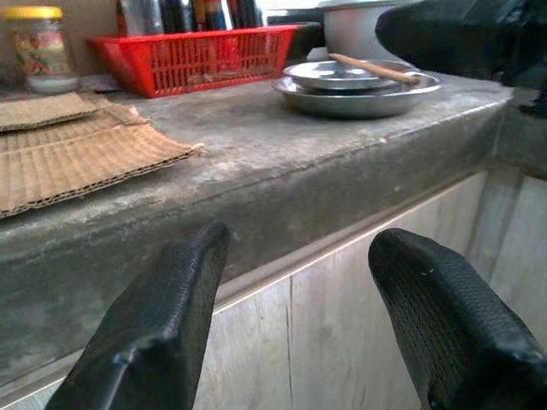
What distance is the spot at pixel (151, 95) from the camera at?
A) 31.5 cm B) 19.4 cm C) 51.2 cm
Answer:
C
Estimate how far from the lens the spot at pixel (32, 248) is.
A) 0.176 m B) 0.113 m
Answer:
A
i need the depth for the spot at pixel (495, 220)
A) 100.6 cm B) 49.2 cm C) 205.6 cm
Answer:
B
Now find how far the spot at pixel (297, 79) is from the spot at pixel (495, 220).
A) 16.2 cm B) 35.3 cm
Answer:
B
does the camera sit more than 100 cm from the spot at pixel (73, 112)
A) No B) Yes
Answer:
A
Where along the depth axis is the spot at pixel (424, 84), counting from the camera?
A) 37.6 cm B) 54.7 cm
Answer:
A
